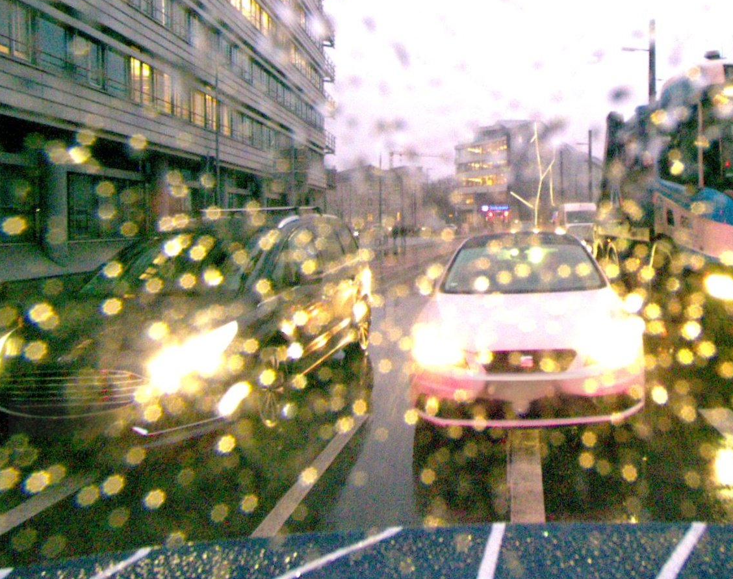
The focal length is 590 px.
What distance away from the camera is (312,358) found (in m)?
5.75

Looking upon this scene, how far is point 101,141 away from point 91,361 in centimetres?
1849

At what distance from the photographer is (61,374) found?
4.24 m

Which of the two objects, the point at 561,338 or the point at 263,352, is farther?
the point at 263,352

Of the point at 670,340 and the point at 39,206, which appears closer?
the point at 670,340

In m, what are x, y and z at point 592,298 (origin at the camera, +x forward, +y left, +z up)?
(4.92, -2.00, -0.10)

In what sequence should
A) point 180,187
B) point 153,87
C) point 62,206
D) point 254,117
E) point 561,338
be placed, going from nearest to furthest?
point 561,338, point 62,206, point 153,87, point 180,187, point 254,117

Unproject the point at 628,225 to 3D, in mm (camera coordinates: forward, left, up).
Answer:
(8011, -3851, 904)

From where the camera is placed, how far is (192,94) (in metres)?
26.1

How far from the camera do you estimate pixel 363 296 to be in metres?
7.59

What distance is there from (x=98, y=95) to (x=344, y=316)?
16493mm

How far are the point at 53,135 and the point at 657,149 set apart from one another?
1763 cm

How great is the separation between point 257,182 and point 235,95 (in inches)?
286

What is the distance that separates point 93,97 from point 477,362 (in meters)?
18.9

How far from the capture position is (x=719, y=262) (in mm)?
4831

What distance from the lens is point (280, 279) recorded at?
5.44 m

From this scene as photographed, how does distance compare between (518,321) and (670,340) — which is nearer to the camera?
(518,321)

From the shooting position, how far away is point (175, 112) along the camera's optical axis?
81.2 feet

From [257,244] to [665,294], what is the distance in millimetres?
4496

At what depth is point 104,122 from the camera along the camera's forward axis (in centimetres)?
2016

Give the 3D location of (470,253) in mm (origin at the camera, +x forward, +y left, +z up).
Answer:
(6134, -1128, 374)

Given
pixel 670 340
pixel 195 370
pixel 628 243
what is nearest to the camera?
pixel 195 370

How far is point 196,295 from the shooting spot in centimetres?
668
